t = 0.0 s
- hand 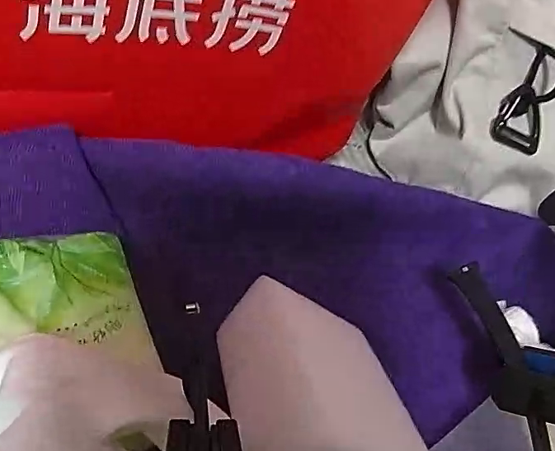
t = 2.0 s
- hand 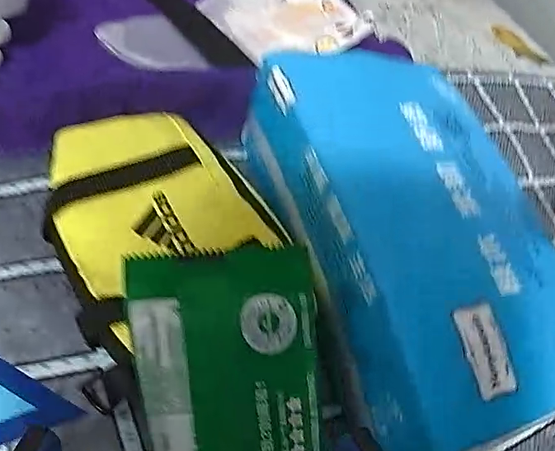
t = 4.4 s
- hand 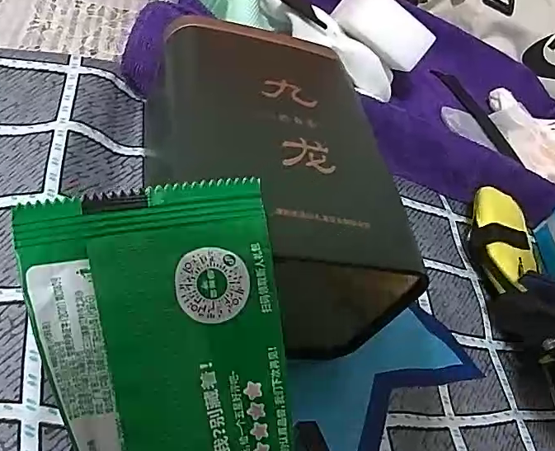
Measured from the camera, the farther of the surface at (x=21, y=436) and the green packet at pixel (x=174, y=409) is the surface at (x=21, y=436).
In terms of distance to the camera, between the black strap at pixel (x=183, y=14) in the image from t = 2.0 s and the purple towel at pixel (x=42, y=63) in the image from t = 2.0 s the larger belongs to the black strap.
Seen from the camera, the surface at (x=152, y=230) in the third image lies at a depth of 10 centimetres.
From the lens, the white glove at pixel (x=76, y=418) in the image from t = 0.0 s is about 11 centimetres away.
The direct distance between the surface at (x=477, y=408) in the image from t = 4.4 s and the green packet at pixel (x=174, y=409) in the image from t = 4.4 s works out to 16 centimetres.
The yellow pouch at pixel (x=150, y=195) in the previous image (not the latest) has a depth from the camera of 18 centimetres.
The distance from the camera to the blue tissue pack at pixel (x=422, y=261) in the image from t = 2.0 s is 14 centimetres.
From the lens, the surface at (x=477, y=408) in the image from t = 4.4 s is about 20 centimetres away.
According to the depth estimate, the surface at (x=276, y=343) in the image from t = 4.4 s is 10 centimetres from the camera.
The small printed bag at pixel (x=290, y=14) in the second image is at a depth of 28 centimetres.
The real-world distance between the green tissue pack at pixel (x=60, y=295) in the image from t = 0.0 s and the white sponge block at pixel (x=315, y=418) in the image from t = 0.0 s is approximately 8 centimetres.
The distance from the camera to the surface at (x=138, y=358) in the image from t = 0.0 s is 14 centimetres.
